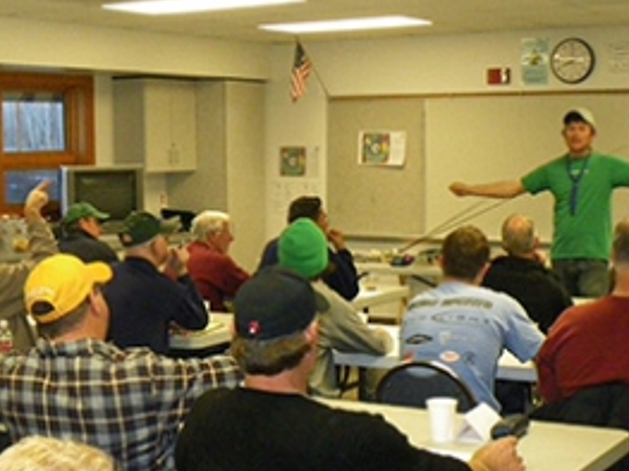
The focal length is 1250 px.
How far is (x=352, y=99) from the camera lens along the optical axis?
11.4 meters

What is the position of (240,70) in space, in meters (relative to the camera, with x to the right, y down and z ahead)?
(-0.66, -1.44, 11.15)

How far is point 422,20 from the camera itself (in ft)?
31.4

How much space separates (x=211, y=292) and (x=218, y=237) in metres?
0.34

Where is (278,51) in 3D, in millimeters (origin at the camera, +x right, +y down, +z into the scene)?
(-336, -1654, 11556)

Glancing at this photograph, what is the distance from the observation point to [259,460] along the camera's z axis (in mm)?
2672

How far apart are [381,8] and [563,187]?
71.7 inches

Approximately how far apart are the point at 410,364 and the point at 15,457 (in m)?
2.60

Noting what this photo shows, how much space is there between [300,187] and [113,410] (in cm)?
860

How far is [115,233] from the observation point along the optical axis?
33.4ft

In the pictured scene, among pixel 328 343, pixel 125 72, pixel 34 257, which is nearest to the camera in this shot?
pixel 328 343

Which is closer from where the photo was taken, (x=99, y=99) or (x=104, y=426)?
(x=104, y=426)

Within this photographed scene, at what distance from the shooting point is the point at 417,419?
370 centimetres

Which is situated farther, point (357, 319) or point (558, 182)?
point (558, 182)

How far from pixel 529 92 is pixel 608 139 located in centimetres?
77

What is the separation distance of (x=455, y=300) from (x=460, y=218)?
6428 millimetres

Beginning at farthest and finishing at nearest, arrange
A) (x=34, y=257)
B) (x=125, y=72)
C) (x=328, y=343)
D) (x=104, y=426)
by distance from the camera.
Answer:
(x=125, y=72), (x=34, y=257), (x=328, y=343), (x=104, y=426)

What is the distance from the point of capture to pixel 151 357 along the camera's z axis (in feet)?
10.3

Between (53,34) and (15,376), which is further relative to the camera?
(53,34)

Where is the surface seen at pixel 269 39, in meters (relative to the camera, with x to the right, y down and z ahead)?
(-0.40, -1.69, 11.07)

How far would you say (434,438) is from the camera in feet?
10.9

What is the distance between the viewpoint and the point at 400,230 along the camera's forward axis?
36.7ft

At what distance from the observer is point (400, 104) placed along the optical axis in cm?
1111
